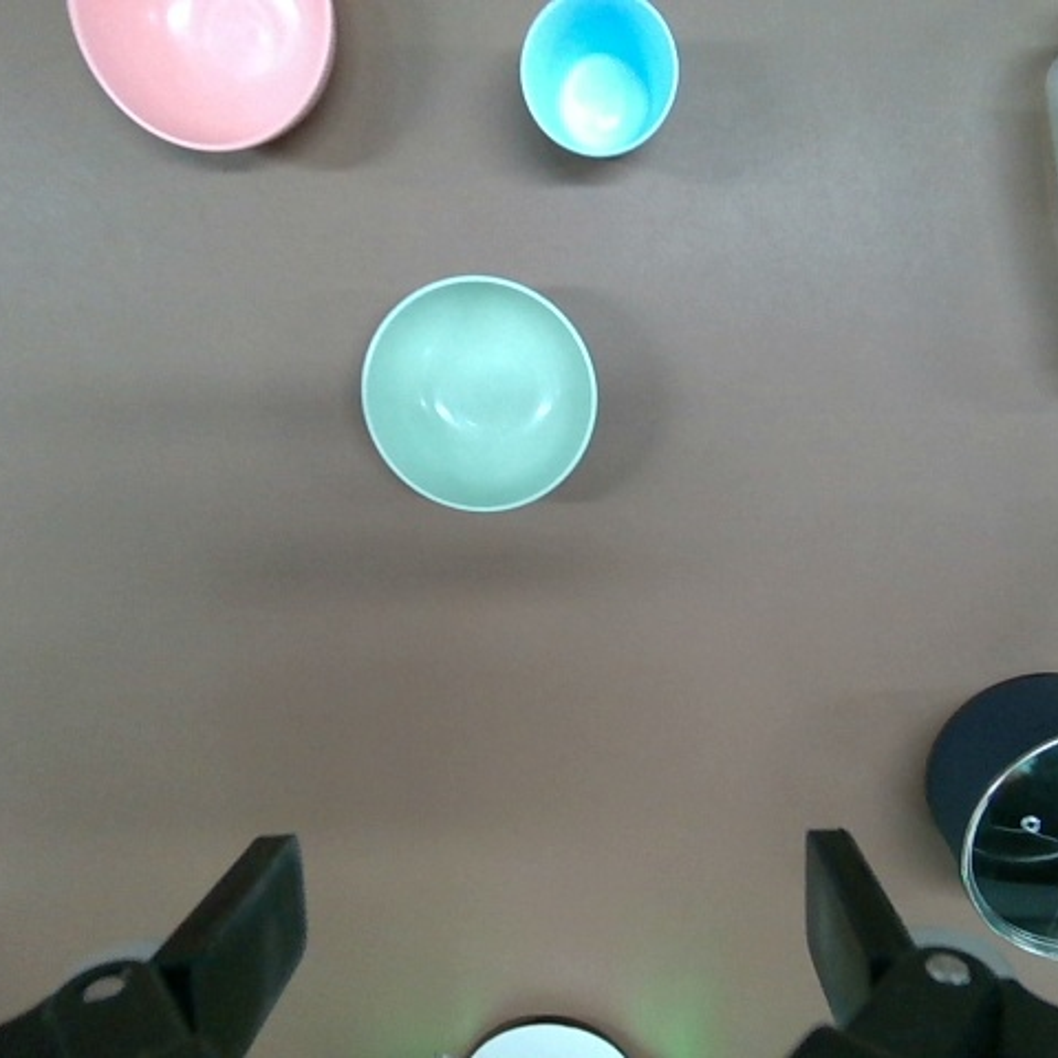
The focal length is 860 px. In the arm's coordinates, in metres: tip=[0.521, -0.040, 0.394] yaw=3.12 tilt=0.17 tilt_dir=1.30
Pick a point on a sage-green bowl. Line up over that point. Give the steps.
Sage-green bowl: pixel (479, 395)
Where the gripper would land: (616, 453)
Error right in the picture ≈ -0.083 m
Error up in the picture ≈ 0.040 m
Picture right, in the arm's axes = (cos(yaw), sin(yaw)) = (cos(3.12), sin(3.12)) = (-1.000, 0.022)
Picture up, in the arm's axes = (-sin(yaw), cos(yaw)) = (-0.022, -1.000)
Move = error right × picture right + error up × picture up = -0.083 × (-1.000, 0.022) + 0.040 × (-0.022, -1.000) = (0.082, -0.042) m
Goal = tip + move = (0.521, -0.040) + (0.082, -0.042) = (0.603, -0.082) m
Length of the move = √(0.082² + (-0.042)²) = 0.092 m
Lined up before moving (within 0.02 m)? 0.092 ≥ 0.02, so no
